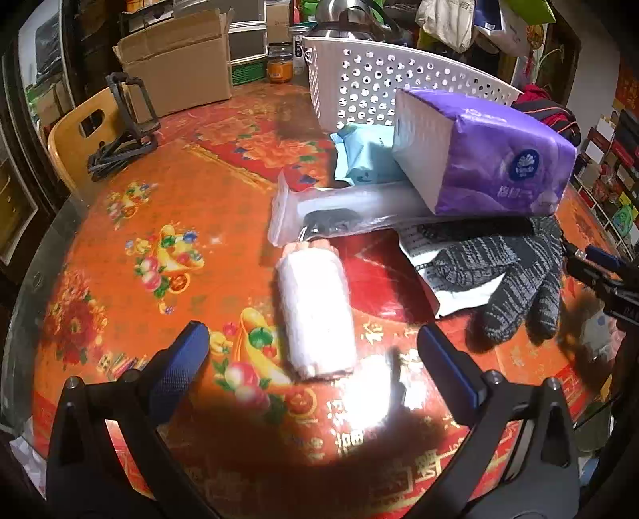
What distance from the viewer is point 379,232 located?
0.181 m

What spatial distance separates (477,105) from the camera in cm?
10.2

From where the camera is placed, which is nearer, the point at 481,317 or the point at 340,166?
the point at 481,317

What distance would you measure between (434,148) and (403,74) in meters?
0.156

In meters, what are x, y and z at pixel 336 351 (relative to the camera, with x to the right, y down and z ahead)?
(0.010, 0.044, 0.103)

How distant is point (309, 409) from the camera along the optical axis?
0.107 metres

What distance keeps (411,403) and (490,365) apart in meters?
0.061

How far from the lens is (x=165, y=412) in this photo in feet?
0.201

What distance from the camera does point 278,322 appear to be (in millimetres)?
136

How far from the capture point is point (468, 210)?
122 mm

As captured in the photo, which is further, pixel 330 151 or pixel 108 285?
pixel 330 151

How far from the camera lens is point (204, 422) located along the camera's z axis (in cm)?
9.7

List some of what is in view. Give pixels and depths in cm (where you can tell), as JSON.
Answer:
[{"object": "purple plastic-wrapped tissue pack", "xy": [491, 160], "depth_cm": 9.7}, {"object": "clear plastic bag", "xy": [344, 216]}]

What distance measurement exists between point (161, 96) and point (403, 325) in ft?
1.720

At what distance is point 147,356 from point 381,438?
142mm

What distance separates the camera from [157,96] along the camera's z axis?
328 millimetres

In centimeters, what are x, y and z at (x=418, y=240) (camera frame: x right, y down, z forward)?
(6.8, -0.7, 14.8)

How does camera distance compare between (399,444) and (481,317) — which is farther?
(481,317)
